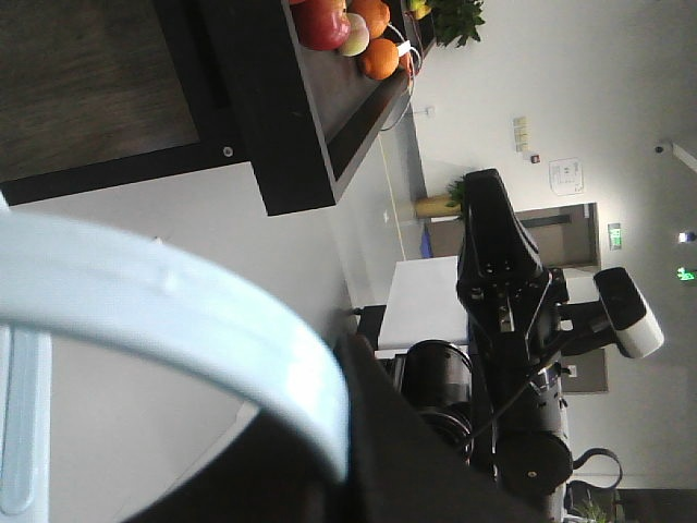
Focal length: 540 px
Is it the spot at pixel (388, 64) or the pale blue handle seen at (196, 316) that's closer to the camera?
the pale blue handle seen at (196, 316)
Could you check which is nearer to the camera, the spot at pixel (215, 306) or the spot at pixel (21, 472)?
the spot at pixel (215, 306)
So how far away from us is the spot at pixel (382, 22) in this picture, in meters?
~1.22 metres
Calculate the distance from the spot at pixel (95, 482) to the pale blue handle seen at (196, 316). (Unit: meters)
~1.52 metres
